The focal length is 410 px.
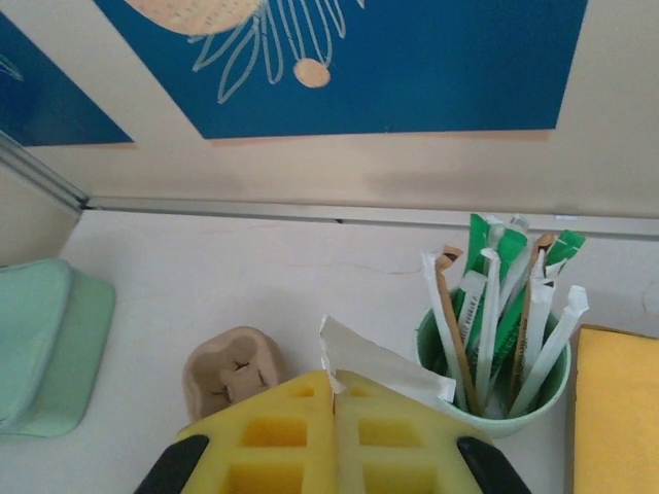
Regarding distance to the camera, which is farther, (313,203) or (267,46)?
(313,203)

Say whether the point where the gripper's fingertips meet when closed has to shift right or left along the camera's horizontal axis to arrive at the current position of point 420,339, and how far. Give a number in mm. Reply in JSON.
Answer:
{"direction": "right", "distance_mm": 72}

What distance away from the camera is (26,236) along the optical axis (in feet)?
2.378

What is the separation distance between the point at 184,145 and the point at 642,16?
506 mm

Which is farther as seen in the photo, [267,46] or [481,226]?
[267,46]

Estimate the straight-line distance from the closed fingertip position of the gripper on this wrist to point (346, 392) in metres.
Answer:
0.015

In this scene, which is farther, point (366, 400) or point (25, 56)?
point (25, 56)

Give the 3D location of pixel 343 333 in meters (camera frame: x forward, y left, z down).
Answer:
(0.096, -0.004, 0.021)

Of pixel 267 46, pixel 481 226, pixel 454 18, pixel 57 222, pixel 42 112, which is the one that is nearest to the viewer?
pixel 481 226

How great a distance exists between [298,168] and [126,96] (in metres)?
0.230

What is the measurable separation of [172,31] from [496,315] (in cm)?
39.0

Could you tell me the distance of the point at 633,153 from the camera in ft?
1.290

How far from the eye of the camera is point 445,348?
0.332 metres

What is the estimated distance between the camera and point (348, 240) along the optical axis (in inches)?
21.74

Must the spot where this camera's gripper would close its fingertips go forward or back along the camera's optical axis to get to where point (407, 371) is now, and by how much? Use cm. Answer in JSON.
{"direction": "forward", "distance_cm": 2.3}

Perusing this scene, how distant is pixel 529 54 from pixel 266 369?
0.376 m

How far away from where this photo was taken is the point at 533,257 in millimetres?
249

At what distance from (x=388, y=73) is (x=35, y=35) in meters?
0.386

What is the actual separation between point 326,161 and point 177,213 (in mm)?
312

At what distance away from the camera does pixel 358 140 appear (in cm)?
47.2

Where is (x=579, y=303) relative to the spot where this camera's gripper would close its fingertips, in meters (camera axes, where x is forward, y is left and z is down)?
(0.152, -0.153, 0.001)

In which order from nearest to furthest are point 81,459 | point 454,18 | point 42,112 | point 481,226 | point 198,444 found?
point 198,444, point 481,226, point 454,18, point 81,459, point 42,112

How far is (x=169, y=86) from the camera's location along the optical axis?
0.463 metres

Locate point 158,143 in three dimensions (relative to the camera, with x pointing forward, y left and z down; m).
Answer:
(0.574, 0.242, -0.148)

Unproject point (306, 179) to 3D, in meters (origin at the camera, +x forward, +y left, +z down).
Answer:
(0.570, 0.030, -0.095)

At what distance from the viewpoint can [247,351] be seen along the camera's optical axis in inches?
18.10

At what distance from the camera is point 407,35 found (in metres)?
0.339
